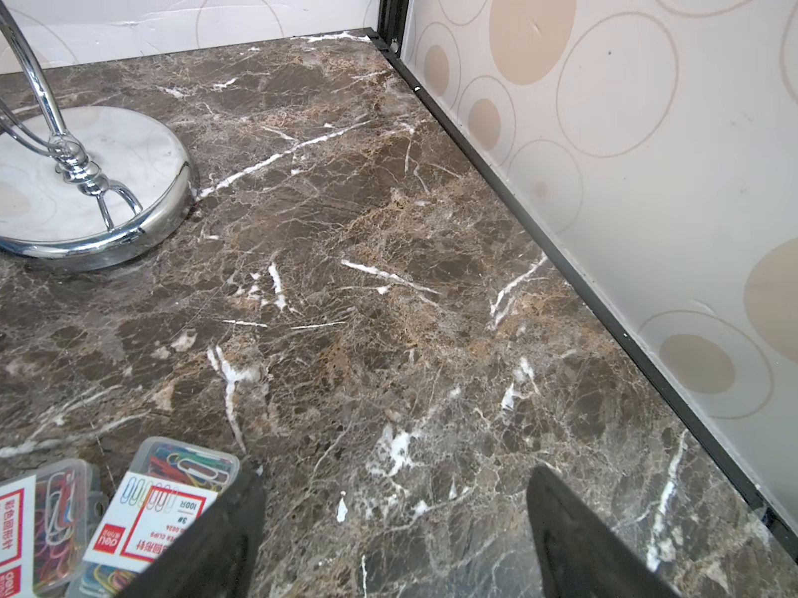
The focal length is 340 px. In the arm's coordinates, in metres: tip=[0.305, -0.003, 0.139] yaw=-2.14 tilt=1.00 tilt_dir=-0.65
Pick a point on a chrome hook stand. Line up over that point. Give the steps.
Chrome hook stand: pixel (31, 215)
Going straight down, the gripper lands at: (371, 499)
Offset right in the picture: about -0.243 m
Offset up in the picture: about 0.154 m
Picture right, in the arm's axes = (cos(yaw), sin(yaw)) = (cos(-2.14), sin(-2.14)) = (-0.539, -0.842)
Picture up, in the arm's axes = (-sin(yaw), cos(yaw)) = (0.842, -0.539)
Move = offset right * picture right + offset up * picture up = -0.243 * (-0.539, -0.842) + 0.154 * (0.842, -0.539) = (0.261, 0.122) m
Target = tip + move = (0.305, -0.003) + (0.261, 0.122) = (0.566, 0.119) m
Length of the move = sqrt(0.261^2 + 0.122^2) = 0.288 m
Lined up already (within 0.02 m)? 0.288 >= 0.02, so no
